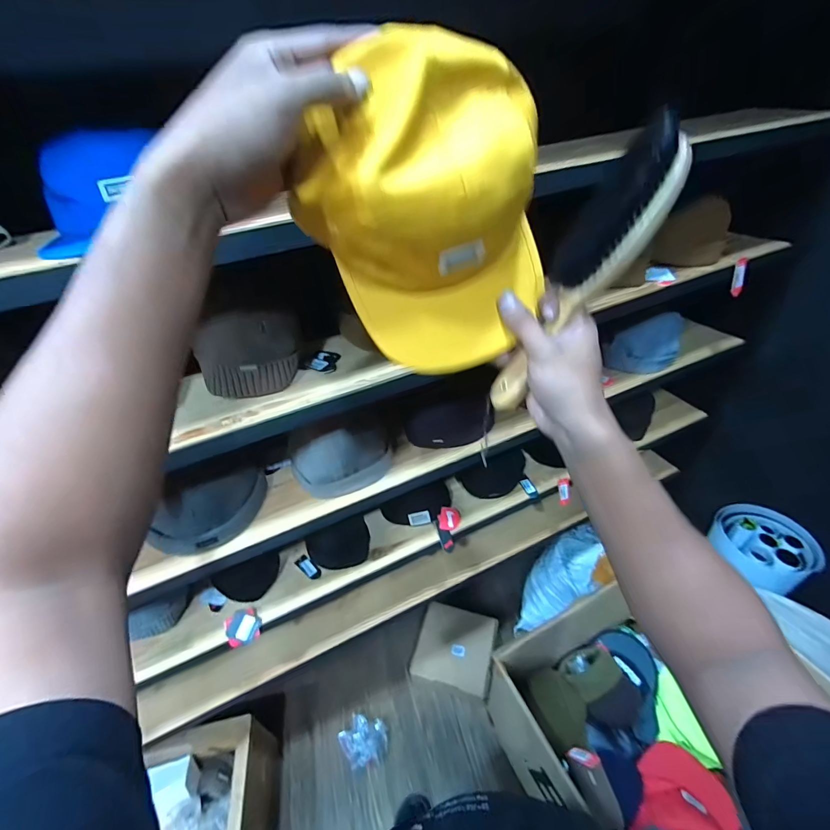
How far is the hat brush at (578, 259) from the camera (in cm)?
33.1
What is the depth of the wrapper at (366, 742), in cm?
127.8
